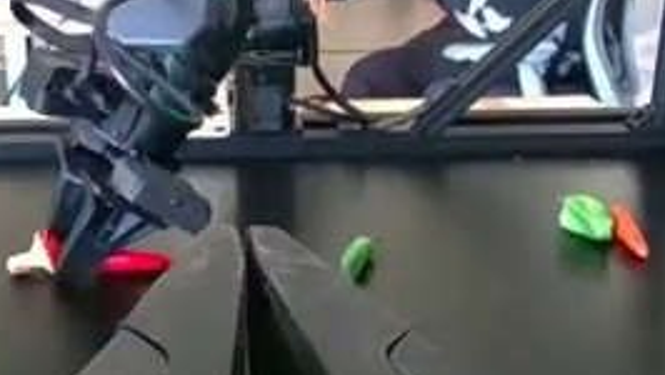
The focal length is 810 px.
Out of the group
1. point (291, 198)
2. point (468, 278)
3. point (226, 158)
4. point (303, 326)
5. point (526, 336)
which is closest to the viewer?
point (303, 326)

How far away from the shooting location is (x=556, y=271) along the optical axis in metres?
0.54

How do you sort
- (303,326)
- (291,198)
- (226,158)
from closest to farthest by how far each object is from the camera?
(303,326)
(291,198)
(226,158)

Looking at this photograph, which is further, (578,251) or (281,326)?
(578,251)

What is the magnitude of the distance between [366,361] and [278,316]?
0.01 metres

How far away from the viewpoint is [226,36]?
445 millimetres

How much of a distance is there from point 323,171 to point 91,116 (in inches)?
10.34

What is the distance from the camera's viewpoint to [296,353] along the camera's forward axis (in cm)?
7.9

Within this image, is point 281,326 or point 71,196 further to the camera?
point 71,196

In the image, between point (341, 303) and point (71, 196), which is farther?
point (71, 196)

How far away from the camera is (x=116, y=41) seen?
1.395ft

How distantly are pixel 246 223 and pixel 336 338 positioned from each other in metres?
0.51

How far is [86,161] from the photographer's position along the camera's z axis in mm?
479

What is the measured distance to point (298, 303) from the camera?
0.08 metres

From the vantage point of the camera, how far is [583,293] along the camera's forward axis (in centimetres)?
51.6

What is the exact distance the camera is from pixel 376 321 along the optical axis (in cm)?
8.0

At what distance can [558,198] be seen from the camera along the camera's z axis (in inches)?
25.64

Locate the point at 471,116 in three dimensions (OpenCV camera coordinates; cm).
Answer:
(12.2, -6.7, 77.6)

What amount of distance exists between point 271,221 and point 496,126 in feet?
0.88

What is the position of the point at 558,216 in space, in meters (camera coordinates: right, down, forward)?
(0.156, 0.019, 0.621)

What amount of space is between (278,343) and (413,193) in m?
0.56

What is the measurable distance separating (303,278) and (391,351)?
0.69 inches

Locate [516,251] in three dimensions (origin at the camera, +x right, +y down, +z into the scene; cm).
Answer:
(11.5, 4.0, 56.5)
